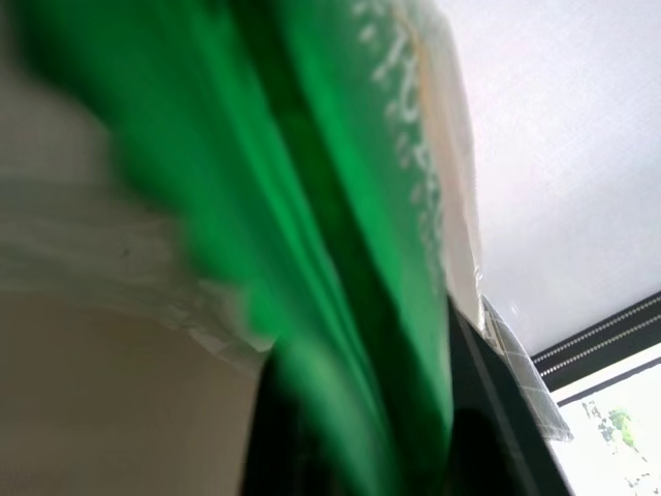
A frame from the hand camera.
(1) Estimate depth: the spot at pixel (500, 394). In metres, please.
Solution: 0.064 m.
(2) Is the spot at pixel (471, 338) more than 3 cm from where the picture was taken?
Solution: Yep.
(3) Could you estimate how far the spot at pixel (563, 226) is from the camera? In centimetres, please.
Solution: 58.9 cm.
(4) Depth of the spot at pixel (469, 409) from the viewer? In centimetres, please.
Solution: 6.2 cm.
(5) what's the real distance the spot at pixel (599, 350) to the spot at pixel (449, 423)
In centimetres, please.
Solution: 68.9 cm.
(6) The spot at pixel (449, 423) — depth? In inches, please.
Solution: 2.5 in.
